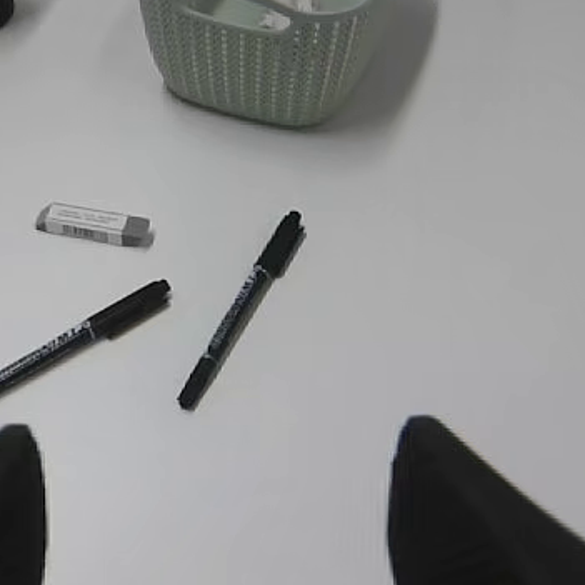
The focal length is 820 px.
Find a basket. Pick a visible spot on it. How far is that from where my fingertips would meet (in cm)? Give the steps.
Where the fingertips would meet: pixel (221, 486), depth: about 12.1 cm
Basket: pixel (287, 77), depth: about 47.6 cm
Forward = object depth - fingertip depth = 47.6 - 12.1 = 35.5 cm
Right of the fingertips: about 3.5 cm
Down from the fingertips: about -16.3 cm
Straight-line distance = sqrt(forward^2 + right^2 + down^2) = sqrt(35.5^2 + 3.5^2 + (-16.3)^2) = 39.2 cm
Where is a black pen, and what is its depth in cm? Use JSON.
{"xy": [147, 302], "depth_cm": 42.0}
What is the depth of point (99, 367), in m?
0.405
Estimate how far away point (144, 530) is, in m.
0.354
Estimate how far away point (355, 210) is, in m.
0.474
